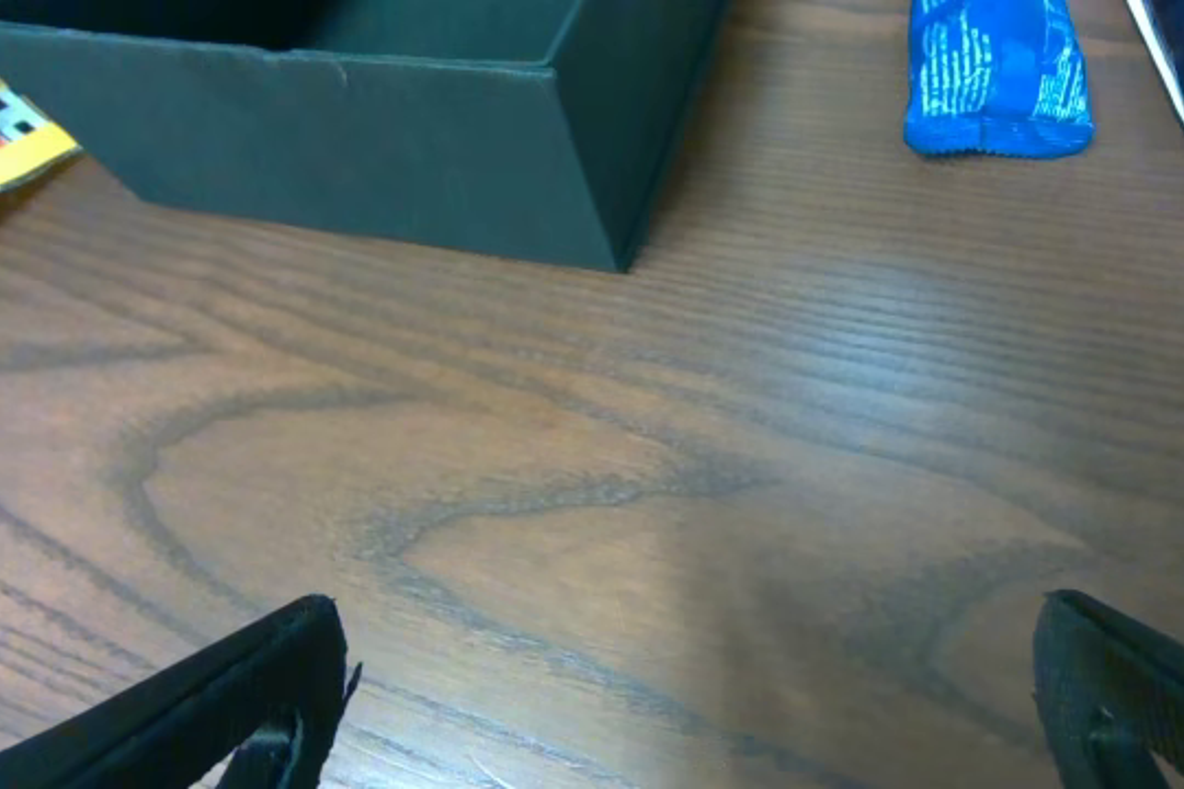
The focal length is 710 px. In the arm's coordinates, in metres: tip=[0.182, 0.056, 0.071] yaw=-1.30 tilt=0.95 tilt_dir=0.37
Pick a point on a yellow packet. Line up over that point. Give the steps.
Yellow packet: at (29, 143)
Spot straight below the gripper: (727, 715)
Error right in the picture ≈ -0.287 m
Error up in the picture ≈ 0.216 m
Picture right, in the arm's axes = (cos(yaw), sin(yaw)) = (cos(-1.30), sin(-1.30)) = (0.267, -0.964)
Picture up, in the arm's axes = (-sin(yaw), cos(yaw)) = (0.964, 0.267)
Move = error right × picture right + error up × picture up = -0.287 × (0.267, -0.964) + 0.216 × (0.964, 0.267) = (0.132, 0.334) m
Target = tip + move = (0.182, 0.056) + (0.132, 0.334) = (0.314, 0.390) m
Length of the move = √(0.132² + 0.334²) = 0.359 m
Already lined up (within 0.02 m)? 0.359 ≥ 0.02, so no
